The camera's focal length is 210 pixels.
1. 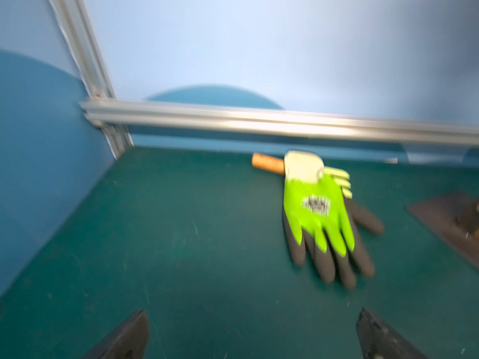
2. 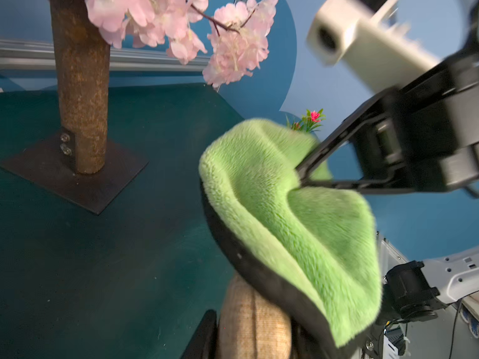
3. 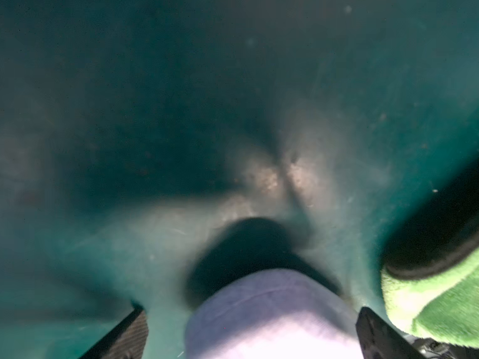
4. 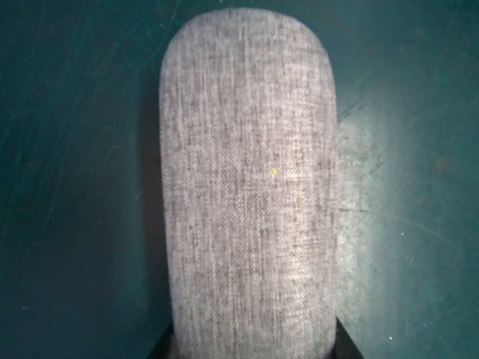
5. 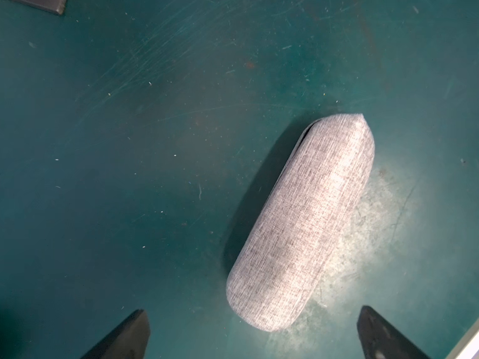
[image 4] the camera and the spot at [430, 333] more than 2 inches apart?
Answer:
Yes.
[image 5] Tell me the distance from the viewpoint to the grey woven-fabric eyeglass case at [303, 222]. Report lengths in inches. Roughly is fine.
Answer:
~6 inches.
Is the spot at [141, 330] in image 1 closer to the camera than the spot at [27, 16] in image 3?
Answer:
No.
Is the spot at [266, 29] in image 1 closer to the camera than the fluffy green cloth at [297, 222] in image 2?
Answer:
No.
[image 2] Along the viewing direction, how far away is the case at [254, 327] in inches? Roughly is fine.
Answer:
~3 inches.
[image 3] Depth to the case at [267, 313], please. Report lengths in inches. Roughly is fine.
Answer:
~3 inches.
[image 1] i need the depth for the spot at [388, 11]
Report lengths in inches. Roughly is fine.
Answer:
~13 inches.
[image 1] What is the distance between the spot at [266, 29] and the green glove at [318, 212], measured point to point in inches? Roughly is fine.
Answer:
~11 inches.
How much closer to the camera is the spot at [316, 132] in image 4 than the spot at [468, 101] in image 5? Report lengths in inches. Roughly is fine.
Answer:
4 inches.
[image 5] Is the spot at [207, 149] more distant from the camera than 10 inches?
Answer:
No.
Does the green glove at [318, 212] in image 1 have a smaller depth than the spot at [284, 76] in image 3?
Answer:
No.
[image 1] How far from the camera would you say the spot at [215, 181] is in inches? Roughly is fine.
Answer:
~15 inches.
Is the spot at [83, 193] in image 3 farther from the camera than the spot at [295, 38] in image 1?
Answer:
No.
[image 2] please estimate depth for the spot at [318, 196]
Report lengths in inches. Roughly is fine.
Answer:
~5 inches.
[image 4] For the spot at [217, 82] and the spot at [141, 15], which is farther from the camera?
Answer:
The spot at [141, 15].
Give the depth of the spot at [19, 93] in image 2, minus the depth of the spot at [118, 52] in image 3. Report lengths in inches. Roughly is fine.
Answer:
14 inches.
